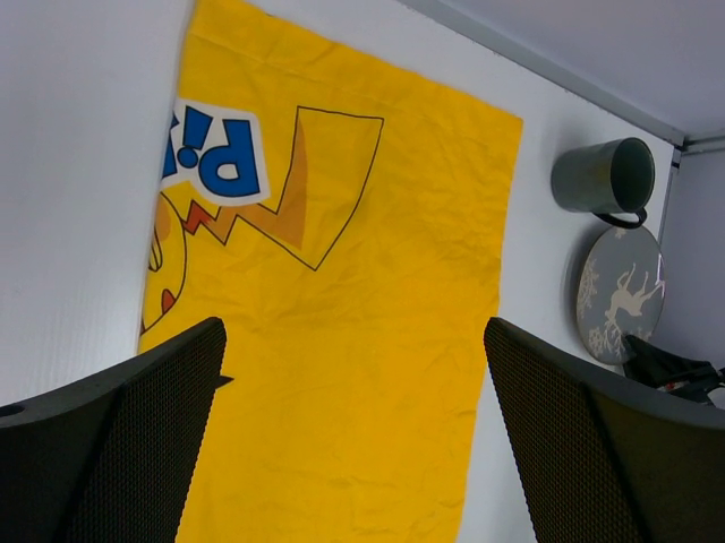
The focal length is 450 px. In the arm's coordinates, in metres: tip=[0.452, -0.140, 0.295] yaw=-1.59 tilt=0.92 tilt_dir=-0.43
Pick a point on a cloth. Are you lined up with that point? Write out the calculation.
Cloth: at (340, 339)
Going straight down, the gripper lands at: (210, 279)
Error right in the picture ≈ 0.125 m
Error up in the picture ≈ -0.067 m
Picture right, in the arm's axes = (cos(yaw), sin(yaw)) = (cos(-1.59), sin(-1.59)) = (-0.019, -1.000)
Picture up, in the arm's axes = (-sin(yaw), cos(yaw)) = (1.000, -0.019)
Move = error right × picture right + error up × picture up = 0.125 × (-0.019, -1.000) + (-0.067) × (1.000, -0.019) = (-0.069, -0.124) m
Target = tip + move = (0.452, -0.140) + (-0.069, -0.124) = (0.383, -0.264) m
Length of the move = √((-0.069)² + (-0.124)²) = 0.142 m
Lined up (within 0.02 m)? 0.142 ≥ 0.02, so no
